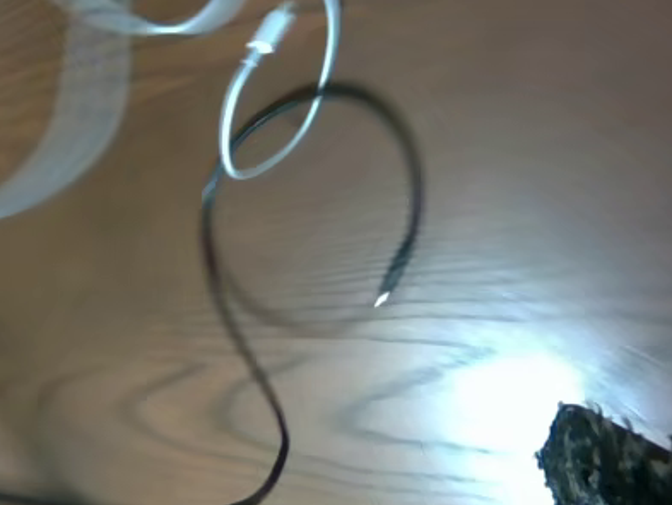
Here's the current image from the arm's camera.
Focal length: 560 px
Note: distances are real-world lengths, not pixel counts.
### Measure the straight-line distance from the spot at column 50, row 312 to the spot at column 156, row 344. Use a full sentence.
Measured in 3D, the distance from the spot at column 50, row 312 to the spot at column 156, row 344 is 11.2 cm.

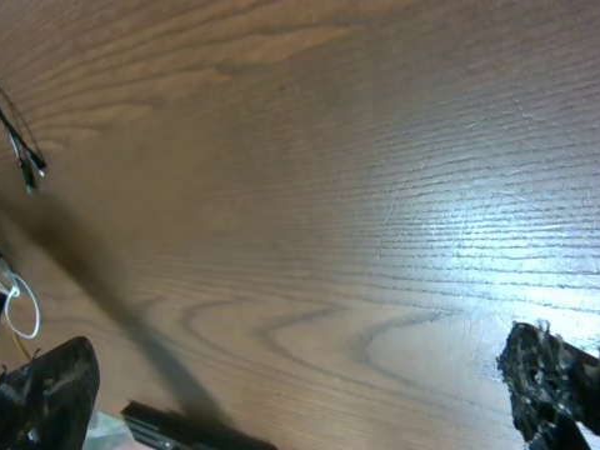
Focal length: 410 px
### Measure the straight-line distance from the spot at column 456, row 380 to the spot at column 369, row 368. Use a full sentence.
Measured in 3D, the distance from the spot at column 456, row 380 to the spot at column 369, row 368 is 6.6 cm.

